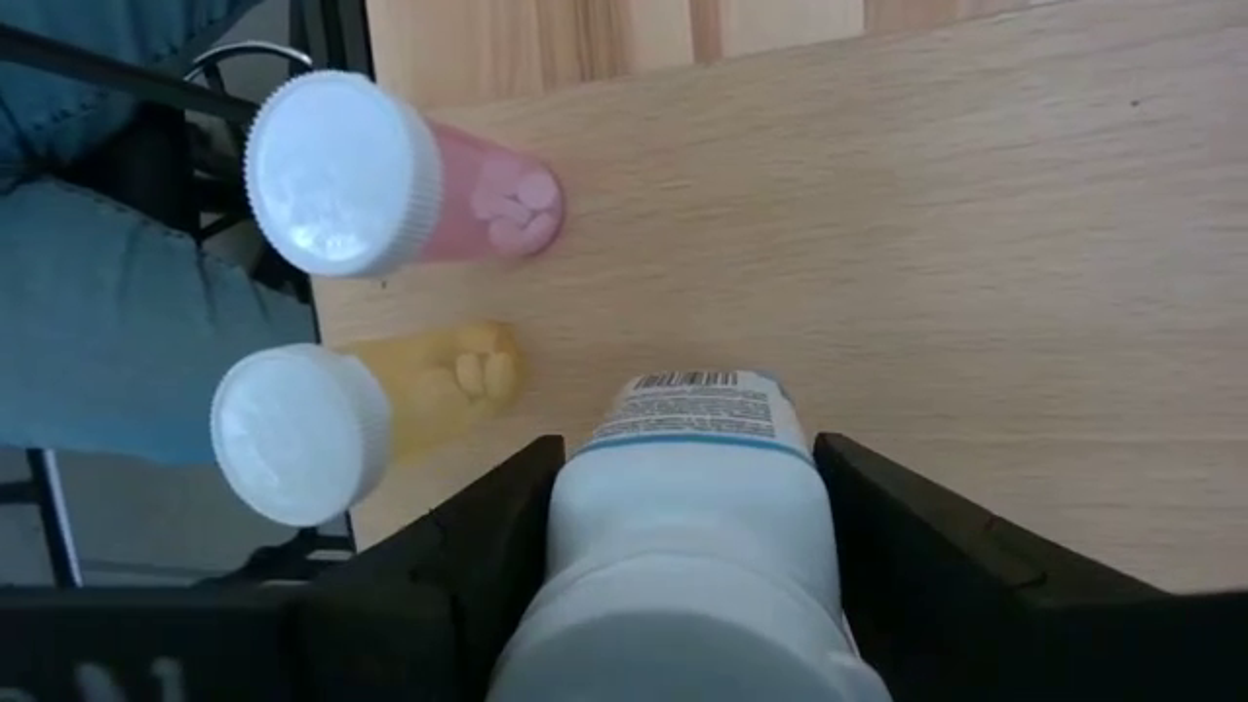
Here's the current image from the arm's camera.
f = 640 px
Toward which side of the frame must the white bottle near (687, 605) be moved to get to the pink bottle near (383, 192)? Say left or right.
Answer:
Left.
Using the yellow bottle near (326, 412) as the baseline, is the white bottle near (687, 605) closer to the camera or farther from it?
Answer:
Closer.
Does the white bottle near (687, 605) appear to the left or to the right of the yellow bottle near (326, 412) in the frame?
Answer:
Right.
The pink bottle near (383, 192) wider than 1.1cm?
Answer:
Yep.
